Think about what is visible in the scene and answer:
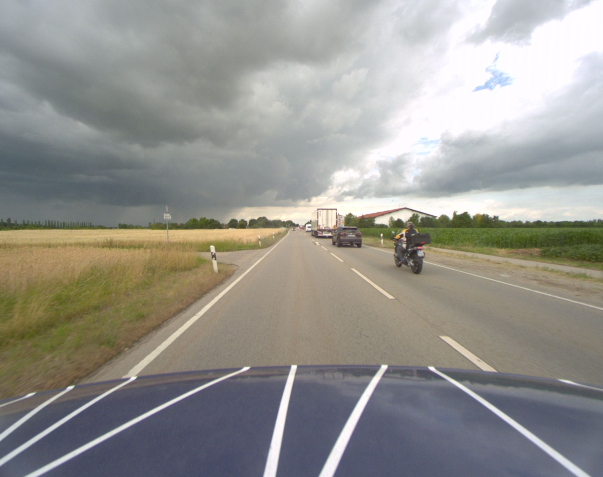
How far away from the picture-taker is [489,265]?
1148 cm

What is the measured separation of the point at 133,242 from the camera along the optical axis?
19.0 meters

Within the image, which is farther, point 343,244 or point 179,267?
point 343,244

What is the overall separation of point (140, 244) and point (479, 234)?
1096 inches

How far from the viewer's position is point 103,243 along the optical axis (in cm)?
1905

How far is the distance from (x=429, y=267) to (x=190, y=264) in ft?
26.5

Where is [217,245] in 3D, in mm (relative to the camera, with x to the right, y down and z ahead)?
(-6192, 535, 19296)

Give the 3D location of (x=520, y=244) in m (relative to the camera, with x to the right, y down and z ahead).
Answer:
(16.16, 0.47, 20.31)

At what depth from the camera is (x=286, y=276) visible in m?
9.17

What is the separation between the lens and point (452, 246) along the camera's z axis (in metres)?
21.2

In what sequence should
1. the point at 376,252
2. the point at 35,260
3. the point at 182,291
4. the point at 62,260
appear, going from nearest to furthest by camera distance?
1. the point at 182,291
2. the point at 62,260
3. the point at 35,260
4. the point at 376,252

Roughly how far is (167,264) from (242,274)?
2652 mm

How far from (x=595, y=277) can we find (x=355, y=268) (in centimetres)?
857

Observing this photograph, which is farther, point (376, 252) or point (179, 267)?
point (376, 252)

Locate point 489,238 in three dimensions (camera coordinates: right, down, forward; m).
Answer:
(14.71, -0.01, 21.51)

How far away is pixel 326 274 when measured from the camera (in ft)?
30.5

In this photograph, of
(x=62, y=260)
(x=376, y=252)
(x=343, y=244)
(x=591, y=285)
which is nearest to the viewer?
(x=591, y=285)

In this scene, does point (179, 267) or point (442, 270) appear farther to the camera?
point (442, 270)

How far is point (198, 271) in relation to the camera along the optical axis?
32.7 ft

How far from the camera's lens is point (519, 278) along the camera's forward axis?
866cm

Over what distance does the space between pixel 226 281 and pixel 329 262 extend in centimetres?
531

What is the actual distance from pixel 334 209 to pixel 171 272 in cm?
2730

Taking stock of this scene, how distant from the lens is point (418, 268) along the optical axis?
805cm
